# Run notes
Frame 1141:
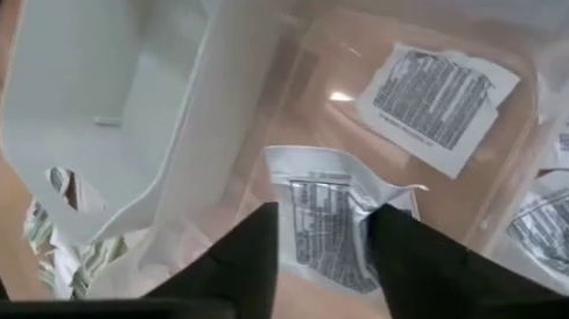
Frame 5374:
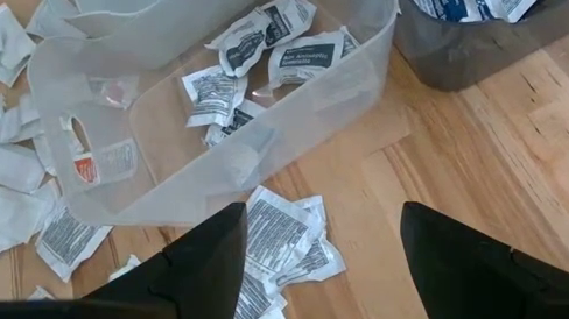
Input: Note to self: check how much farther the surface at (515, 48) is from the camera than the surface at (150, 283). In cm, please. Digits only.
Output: 14.3
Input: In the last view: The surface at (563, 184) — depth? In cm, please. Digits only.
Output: 20.1
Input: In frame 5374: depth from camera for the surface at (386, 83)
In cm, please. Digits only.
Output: 25.0
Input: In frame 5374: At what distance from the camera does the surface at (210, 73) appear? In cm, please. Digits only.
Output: 27.4
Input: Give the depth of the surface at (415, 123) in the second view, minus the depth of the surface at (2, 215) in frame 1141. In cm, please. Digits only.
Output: -20.9
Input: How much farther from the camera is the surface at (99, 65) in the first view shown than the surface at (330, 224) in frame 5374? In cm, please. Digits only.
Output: 4.2
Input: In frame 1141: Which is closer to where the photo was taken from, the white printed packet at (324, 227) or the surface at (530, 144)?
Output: white printed packet at (324, 227)
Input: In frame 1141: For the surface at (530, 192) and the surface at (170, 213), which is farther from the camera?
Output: surface at (170, 213)
